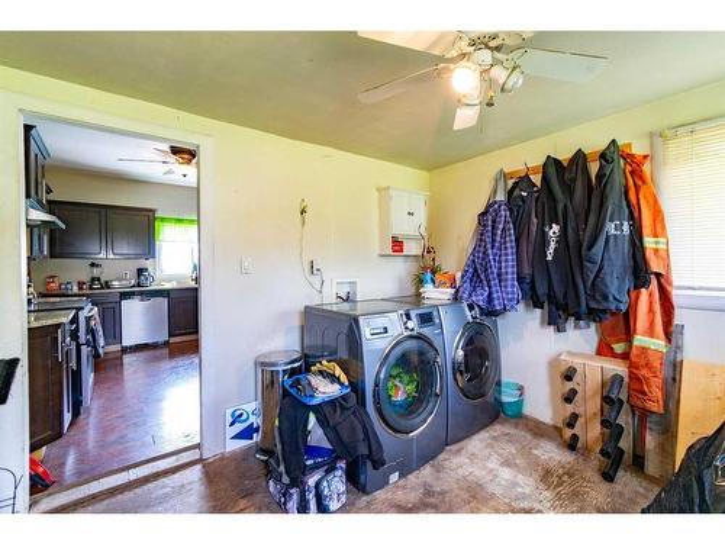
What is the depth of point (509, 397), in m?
2.498
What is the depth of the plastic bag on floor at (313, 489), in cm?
152.1
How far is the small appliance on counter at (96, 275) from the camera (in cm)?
436.3
